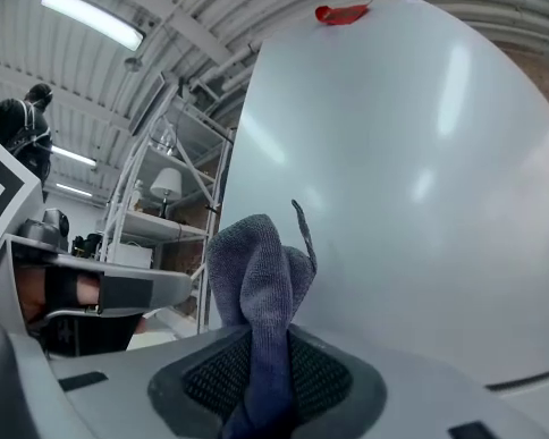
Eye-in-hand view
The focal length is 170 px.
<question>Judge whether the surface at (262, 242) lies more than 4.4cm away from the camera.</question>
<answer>Yep.</answer>
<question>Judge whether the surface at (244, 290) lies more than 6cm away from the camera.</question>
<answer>Yep.</answer>
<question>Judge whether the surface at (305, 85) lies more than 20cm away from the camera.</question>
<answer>Yep.</answer>
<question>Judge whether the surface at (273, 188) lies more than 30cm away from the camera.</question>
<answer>Nope.</answer>
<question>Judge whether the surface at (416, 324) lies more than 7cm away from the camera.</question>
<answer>Yep.</answer>
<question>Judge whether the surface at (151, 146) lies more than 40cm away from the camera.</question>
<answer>Yep.</answer>
